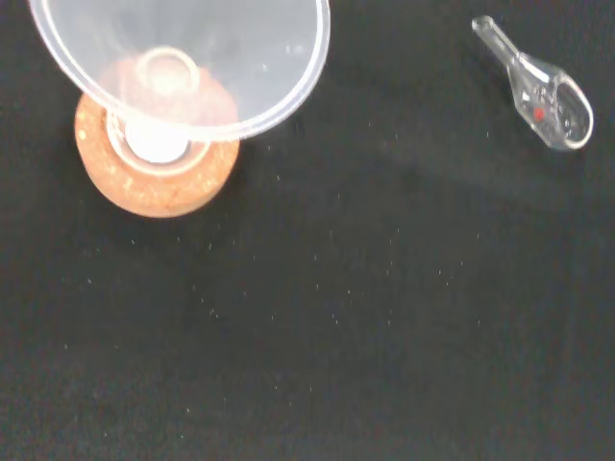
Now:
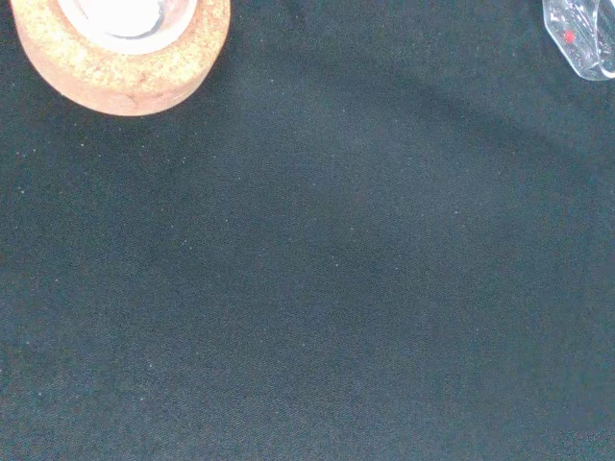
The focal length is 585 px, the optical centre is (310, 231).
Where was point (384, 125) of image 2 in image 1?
[374, 204]
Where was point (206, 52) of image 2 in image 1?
[221, 169]
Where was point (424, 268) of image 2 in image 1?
[413, 322]
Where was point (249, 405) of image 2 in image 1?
[267, 441]
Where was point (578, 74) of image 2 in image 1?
[550, 145]
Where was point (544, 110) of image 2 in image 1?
[519, 179]
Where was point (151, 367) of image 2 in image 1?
[188, 412]
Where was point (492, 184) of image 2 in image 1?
[473, 246]
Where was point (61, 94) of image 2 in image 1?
[117, 205]
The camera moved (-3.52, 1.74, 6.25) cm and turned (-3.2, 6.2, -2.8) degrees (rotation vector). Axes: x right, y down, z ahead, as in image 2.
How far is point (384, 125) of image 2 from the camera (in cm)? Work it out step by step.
Match in image 1: (374, 204)
Lens distortion: small
With the camera's turn undone = (374, 204) rotated by (3.2, -6.2, 2.8) degrees = (313, 173)
Shift in x = 313 − 384 = -71 px
Pixels from centre = 313 − 310 = 3 px
Depth = (focal length × move right − pixels from centre × move ahead) ÷ shift = (585 × (-3.52) − 3 × 6.25) ÷ (-71) = (-2059.2 − 18.75) ÷ (-71) = -2077.95 ÷ (-71) = 29.3 cm
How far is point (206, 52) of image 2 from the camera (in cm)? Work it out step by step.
Match in image 1: (221, 169)
Lens distortion: small
With the camera's turn undone = (221, 169) rotated by (3.2, -6.2, 2.8) degrees = (158, 128)
Shift in y = 128 − 52 = 76 px
Pixels from centre = 128 − 231 = -103 px
Depth = (focal length × move down − pixels from centre × move ahead) ÷ shift = (585 × 1.74 − (-103) × 6.25) ÷ 76 = (1017.9 − (-643.75)) ÷ 76 = 1661.65 ÷ 76 = 21.9 cm
